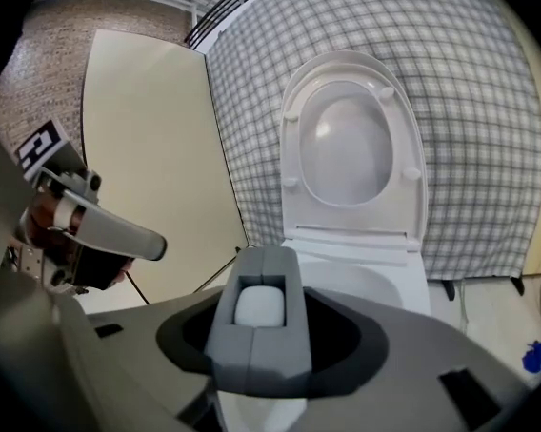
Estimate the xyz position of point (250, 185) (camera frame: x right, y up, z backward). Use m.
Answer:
(-0.142, 0.214, -0.975)

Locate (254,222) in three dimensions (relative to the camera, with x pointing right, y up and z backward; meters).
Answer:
(-0.120, -0.047, -1.093)

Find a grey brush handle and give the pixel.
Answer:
(119, 231)

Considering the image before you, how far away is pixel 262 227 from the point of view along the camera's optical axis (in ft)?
3.43

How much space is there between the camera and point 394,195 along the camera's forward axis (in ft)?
0.87

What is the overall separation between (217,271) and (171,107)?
120.5 centimetres

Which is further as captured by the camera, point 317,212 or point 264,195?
point 264,195

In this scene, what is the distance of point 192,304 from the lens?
6.2 centimetres

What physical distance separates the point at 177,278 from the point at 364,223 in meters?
1.00

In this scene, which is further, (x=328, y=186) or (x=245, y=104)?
(x=245, y=104)

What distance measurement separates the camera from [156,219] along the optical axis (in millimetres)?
691

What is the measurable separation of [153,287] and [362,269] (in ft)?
3.26

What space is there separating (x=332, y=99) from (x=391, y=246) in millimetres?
422

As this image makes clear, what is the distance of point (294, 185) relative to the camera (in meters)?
0.40

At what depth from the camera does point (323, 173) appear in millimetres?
400

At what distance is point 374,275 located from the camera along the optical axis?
0.26 metres

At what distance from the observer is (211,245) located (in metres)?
0.98

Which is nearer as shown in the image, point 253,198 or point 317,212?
point 317,212
